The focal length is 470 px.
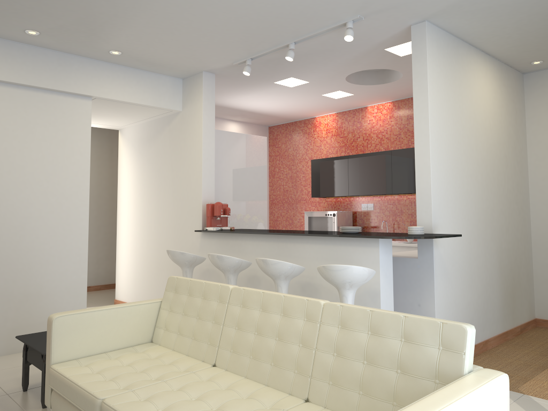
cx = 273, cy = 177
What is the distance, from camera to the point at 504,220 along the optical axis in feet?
17.7

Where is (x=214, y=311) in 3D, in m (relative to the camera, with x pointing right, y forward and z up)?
(-0.39, 3.12, -0.88)

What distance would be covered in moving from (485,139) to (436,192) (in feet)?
4.20

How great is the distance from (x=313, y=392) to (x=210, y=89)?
4.36m

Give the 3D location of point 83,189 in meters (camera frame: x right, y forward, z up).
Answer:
(-2.17, 5.38, -0.14)

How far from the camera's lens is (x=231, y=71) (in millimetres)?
5986

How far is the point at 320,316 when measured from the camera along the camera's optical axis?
8.18ft

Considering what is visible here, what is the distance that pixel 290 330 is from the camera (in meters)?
2.60

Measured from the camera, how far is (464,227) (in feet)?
15.4

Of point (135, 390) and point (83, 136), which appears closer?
point (135, 390)

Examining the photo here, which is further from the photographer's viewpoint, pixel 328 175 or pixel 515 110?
pixel 328 175

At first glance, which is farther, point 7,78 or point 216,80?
point 216,80

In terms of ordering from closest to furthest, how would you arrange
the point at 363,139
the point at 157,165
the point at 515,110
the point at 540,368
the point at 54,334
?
the point at 54,334, the point at 540,368, the point at 515,110, the point at 157,165, the point at 363,139

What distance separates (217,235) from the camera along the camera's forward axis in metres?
5.55

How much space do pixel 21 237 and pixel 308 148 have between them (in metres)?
5.21

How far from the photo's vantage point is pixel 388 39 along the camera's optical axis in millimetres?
4905

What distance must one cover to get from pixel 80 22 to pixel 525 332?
589 cm

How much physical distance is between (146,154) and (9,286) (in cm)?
266

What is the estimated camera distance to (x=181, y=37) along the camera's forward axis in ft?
15.8

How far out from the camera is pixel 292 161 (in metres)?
9.09

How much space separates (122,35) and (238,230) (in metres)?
2.46

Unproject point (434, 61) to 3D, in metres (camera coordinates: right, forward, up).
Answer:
(1.52, 4.49, 1.10)

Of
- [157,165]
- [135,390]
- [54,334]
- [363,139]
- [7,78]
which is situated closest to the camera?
[135,390]
